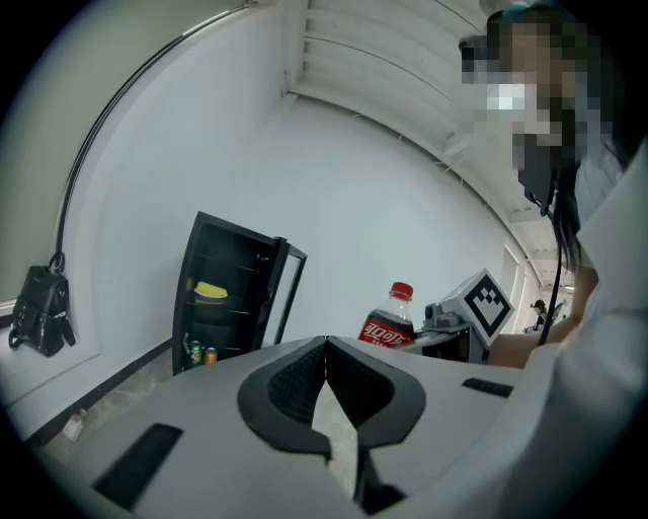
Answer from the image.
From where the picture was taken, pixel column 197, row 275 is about 0.69 meters away.
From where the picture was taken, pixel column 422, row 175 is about 1.62 meters away.
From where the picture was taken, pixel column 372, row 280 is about 1.44 meters away.
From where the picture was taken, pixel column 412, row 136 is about 1.46 meters away.
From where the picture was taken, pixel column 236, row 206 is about 1.22 meters away.
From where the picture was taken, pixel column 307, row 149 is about 1.37 meters away.
